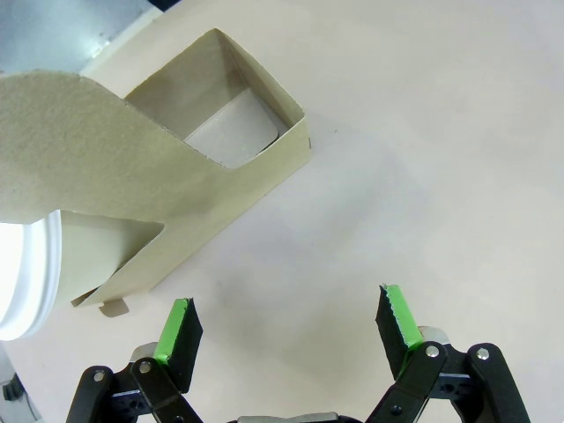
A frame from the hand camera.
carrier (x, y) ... 221,189
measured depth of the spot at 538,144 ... 8.6 in
